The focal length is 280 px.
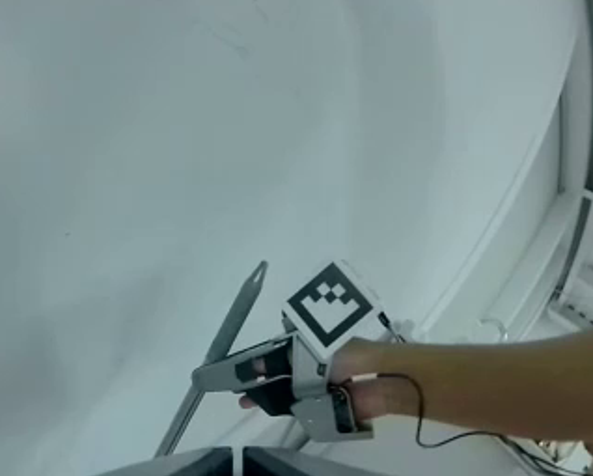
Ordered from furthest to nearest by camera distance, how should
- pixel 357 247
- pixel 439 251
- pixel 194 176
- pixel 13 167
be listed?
pixel 439 251 > pixel 357 247 > pixel 194 176 > pixel 13 167

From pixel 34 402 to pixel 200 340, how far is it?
0.886 feet

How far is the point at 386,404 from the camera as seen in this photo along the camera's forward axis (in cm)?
22.7

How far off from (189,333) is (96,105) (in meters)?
0.30

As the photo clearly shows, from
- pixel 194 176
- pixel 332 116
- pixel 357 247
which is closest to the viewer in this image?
pixel 194 176

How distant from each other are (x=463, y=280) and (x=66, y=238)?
1030 millimetres

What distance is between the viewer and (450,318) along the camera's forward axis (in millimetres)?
958

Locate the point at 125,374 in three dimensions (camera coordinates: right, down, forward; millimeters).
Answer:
(-241, 189, 320)

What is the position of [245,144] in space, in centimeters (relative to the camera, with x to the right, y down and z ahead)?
(-5.6, -10.9, 32.4)

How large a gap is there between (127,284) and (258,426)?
0.50 meters

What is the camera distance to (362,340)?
0.757ft

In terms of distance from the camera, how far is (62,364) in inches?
10.17

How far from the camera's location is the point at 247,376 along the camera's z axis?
0.23m

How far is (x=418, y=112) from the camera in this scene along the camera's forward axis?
47.5 cm

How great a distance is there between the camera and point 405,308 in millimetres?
712

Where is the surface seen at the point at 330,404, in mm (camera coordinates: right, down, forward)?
(35, 140, 217)

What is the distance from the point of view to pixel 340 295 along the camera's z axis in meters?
0.23

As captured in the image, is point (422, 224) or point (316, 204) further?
point (422, 224)

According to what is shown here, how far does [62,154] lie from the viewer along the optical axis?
0.695ft

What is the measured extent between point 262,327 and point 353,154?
30.1cm

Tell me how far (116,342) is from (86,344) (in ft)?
0.13

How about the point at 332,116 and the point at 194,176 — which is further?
the point at 332,116

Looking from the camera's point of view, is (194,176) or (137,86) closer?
(137,86)
